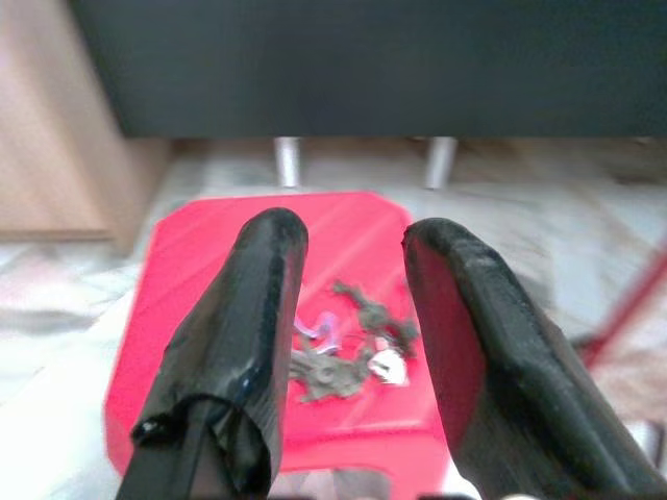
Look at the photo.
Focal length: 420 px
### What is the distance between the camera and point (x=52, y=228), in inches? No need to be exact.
About 36 in from the camera.

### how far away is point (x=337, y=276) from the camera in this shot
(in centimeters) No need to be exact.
The depth is 37 cm.

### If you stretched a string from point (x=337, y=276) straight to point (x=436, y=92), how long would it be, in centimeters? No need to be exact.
It comes to 66 cm.

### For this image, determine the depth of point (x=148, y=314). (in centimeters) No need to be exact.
Around 35 cm.

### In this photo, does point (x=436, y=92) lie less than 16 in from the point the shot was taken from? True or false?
false

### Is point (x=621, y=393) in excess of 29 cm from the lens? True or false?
true

